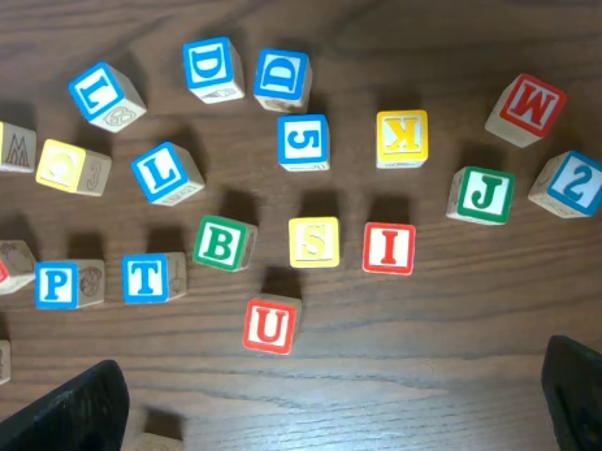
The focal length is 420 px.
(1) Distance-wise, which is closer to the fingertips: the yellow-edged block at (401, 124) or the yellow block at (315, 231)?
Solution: yellow block
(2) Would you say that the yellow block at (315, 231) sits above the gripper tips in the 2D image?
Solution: yes
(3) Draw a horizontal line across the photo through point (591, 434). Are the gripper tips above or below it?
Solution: above
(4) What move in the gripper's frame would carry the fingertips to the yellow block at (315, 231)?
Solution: 0.2 inches left, then 1.4 inches down, then 6.4 inches forward
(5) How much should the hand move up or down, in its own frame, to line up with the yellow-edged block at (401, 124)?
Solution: 1.0 inches up
